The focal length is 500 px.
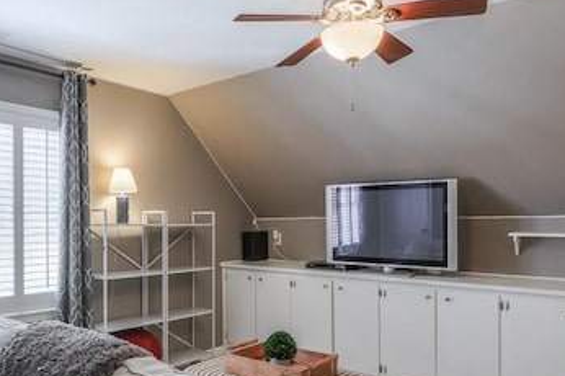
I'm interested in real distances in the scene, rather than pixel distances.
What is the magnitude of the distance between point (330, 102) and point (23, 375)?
2.98 metres

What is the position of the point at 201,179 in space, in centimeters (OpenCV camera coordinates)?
(-81, -8, 496)

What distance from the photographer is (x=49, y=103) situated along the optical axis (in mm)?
3710

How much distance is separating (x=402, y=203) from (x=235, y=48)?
1759 millimetres

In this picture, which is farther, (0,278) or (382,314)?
(382,314)

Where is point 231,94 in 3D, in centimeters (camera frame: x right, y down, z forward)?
(-44, -77, 429)

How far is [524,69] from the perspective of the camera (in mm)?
3122

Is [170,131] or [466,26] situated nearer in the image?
[466,26]

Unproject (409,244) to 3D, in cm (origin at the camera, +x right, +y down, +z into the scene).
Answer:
(99, 46, 402)

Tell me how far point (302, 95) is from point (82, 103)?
1680mm

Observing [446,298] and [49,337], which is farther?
[446,298]

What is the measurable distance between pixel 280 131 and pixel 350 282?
1.41 m

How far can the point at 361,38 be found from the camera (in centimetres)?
217

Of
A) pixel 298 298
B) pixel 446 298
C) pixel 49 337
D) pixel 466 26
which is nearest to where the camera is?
pixel 49 337

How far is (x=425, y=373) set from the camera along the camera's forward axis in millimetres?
3668

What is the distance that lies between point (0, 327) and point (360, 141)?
3.03m

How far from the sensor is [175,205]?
15.3 ft

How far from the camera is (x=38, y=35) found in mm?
3216

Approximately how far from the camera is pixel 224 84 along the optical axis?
13.9ft

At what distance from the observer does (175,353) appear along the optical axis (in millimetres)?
4551

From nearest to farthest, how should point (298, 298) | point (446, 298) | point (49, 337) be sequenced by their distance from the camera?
point (49, 337), point (446, 298), point (298, 298)

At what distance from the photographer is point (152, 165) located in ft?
14.7

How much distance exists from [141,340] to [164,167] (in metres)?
1.59
